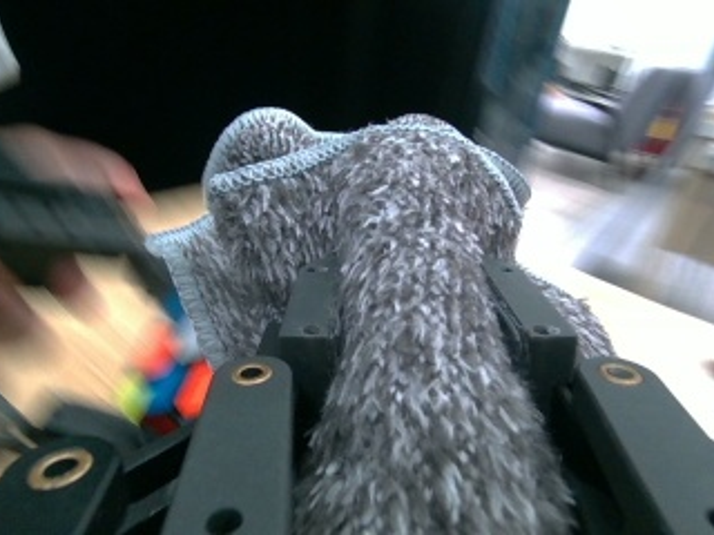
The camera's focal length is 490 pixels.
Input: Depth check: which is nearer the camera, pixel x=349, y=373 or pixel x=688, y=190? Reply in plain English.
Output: Pixel x=349, y=373 sits closer.
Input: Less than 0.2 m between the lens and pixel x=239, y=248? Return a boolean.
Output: true
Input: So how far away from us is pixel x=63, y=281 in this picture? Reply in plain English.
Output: The camera is 0.178 m from pixel x=63, y=281.
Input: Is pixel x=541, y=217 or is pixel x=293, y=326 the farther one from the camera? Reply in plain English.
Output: I'd go with pixel x=541, y=217.
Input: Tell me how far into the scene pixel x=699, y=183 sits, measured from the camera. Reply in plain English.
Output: I'd say 1.334 m.
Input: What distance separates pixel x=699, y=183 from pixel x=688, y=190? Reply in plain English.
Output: Best guess: 0.032 m.
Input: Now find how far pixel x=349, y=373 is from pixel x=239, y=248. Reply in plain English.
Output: I get 0.059 m.
